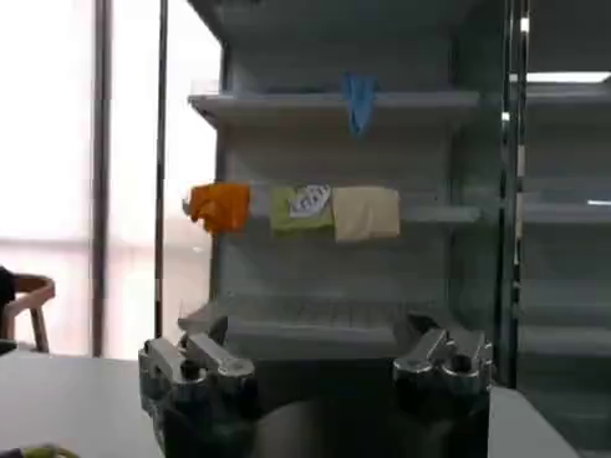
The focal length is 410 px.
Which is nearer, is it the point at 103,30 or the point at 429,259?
the point at 429,259

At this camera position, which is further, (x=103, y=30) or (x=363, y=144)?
(x=103, y=30)

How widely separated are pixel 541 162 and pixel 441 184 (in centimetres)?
33.5

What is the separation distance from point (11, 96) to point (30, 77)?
0.466 ft

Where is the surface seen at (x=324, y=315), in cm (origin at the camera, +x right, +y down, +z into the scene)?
(6.2, 28.4, 135.3)

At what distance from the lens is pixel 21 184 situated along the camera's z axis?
209.4 cm

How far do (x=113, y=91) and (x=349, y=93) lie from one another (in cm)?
131.5

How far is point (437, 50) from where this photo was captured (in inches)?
61.43

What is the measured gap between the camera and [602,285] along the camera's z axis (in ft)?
4.641

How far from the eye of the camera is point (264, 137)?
1.637 meters

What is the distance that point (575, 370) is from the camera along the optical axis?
4.510 ft

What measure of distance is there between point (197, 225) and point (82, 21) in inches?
46.35

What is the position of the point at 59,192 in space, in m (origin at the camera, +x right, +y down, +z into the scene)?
(-1.240, -0.184, 2.057)

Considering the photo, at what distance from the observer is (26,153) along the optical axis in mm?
2084

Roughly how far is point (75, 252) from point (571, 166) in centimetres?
218.1

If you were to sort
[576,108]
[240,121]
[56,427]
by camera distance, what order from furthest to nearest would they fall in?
[240,121] → [576,108] → [56,427]

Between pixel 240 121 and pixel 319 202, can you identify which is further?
pixel 240 121

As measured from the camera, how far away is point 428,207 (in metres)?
1.205

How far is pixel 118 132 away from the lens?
1972 mm

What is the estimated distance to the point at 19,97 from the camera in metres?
2.084

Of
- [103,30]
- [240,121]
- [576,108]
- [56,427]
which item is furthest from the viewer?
[103,30]

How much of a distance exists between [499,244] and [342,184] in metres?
0.680

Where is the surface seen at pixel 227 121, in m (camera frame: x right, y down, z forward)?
(-0.285, -0.391, 1.506)
